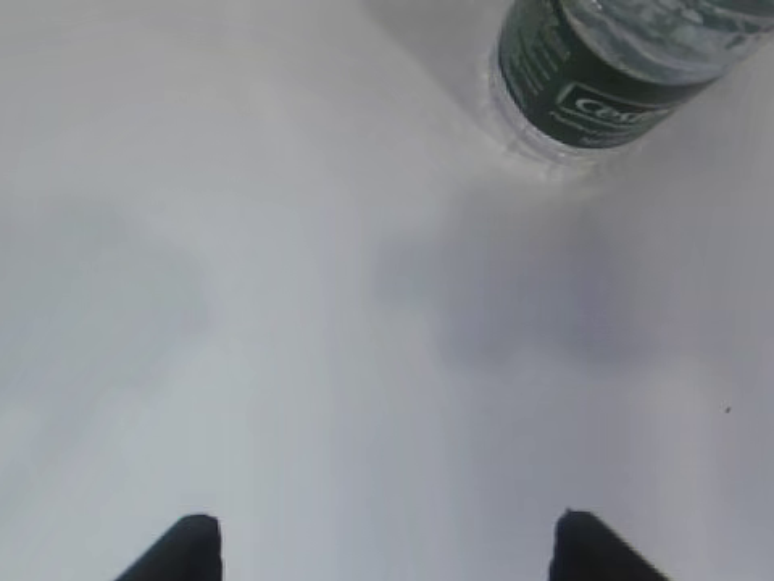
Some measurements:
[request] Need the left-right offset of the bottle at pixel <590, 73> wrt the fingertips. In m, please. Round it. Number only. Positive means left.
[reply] -0.05
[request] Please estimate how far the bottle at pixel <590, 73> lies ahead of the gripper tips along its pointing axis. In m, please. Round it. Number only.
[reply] 0.12
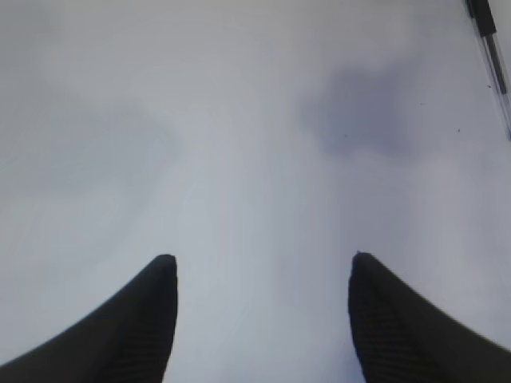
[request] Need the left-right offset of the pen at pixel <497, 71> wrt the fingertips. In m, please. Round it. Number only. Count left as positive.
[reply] -0.18
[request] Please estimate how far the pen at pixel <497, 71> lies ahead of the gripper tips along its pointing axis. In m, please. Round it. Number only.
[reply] 0.21
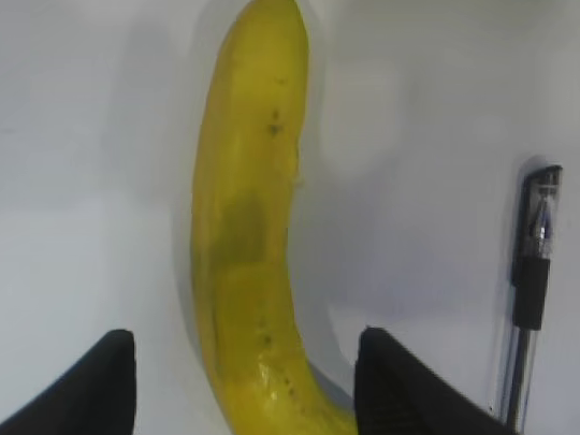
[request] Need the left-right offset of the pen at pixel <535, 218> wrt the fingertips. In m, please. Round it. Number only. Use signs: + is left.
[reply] -0.12
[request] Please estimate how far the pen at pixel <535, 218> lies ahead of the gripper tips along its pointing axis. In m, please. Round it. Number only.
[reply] 0.10
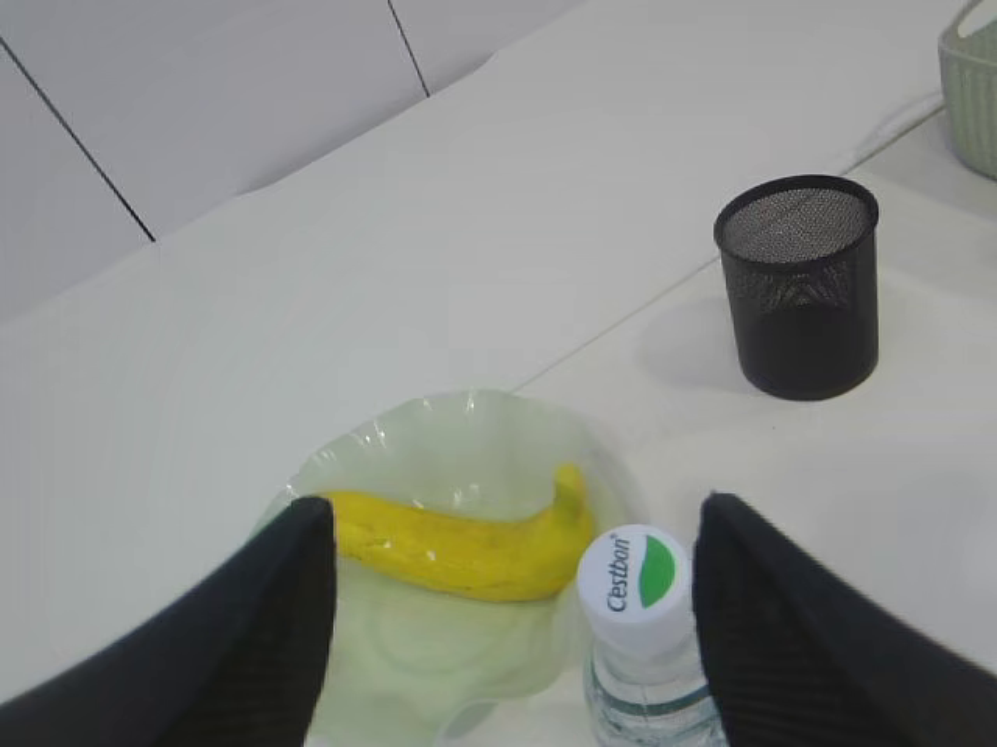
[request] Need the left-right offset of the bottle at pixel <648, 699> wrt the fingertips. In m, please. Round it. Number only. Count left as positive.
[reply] -0.04
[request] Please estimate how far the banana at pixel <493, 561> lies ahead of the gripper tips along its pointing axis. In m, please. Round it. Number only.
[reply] 0.23
